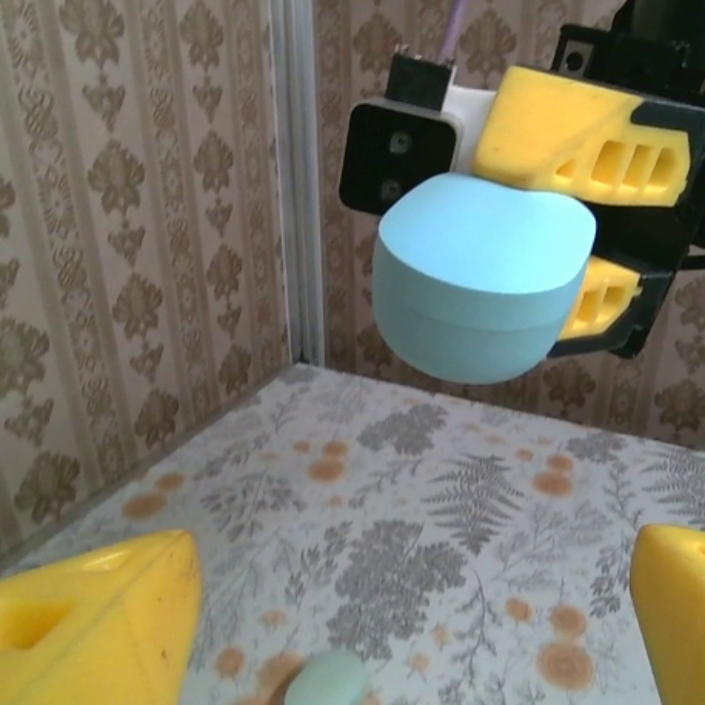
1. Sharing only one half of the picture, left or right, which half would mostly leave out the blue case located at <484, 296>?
Left
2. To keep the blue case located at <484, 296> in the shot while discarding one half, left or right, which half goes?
Left
